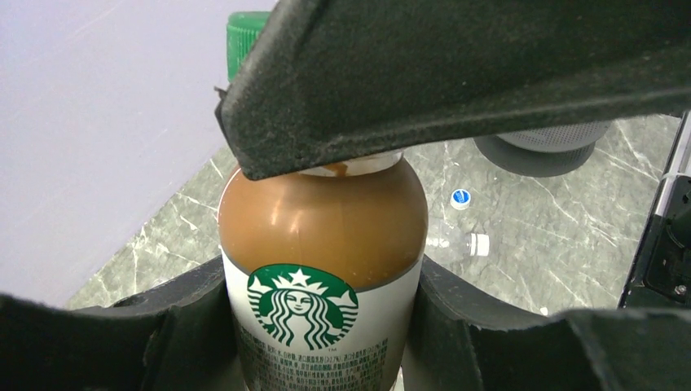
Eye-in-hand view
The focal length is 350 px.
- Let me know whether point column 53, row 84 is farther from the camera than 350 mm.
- yep
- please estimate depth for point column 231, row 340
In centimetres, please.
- 9.9 cm
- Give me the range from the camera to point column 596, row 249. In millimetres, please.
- 496 mm
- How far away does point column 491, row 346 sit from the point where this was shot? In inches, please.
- 2.1 in
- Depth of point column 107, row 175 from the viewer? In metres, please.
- 0.561 m
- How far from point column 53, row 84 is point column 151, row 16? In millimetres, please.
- 165 mm
